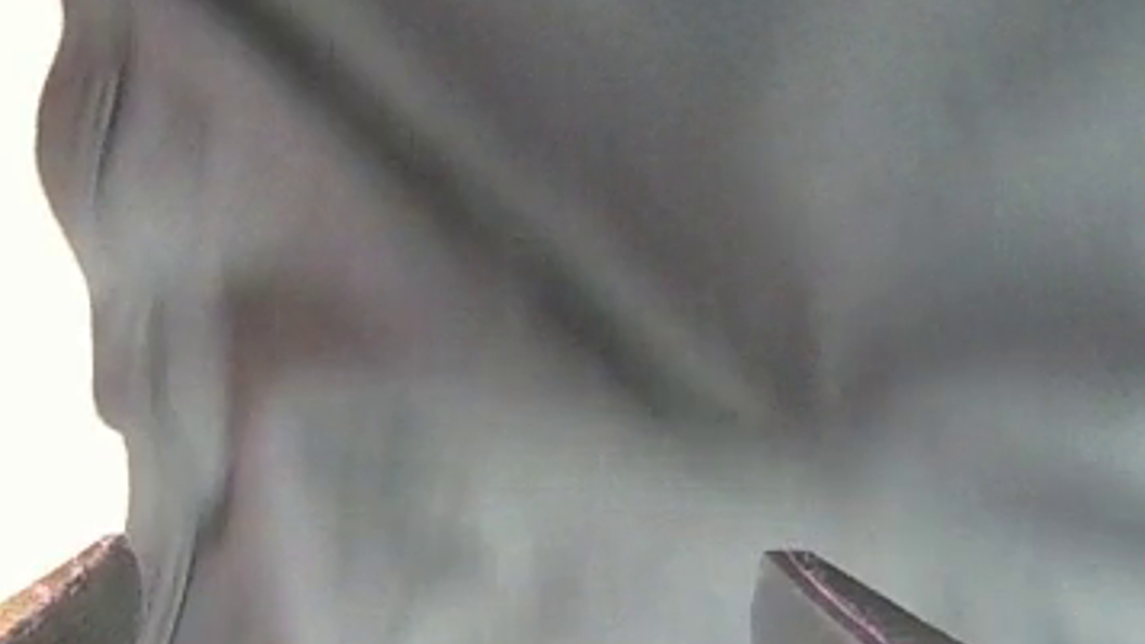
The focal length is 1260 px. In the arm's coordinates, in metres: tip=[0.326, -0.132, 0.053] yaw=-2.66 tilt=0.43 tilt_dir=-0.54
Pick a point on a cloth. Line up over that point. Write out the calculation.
Cloth: at (678, 107)
Where the gripper would land: (525, 403)
Gap right in the picture ≈ 0.018 m
Gap up in the picture ≈ 0.046 m
Picture right, in the arm's axes = (cos(yaw), sin(yaw)) = (cos(-2.66), sin(-2.66)) = (-0.886, -0.463)
Picture up, in the arm's axes = (-sin(yaw), cos(yaw)) = (0.463, -0.886)
Move = gap right · picture right + gap up · picture up = 0.018 · (-0.886, -0.463) + 0.046 · (0.463, -0.886) = (0.005, -0.049) m
Goal = tip + move = (0.326, -0.132) + (0.005, -0.049) = (0.331, -0.181) m
Length of the move = √(0.005² + (-0.049)²) = 0.049 m
Lined up before moving (within 0.02 m)? 0.049 ≥ 0.02, so no
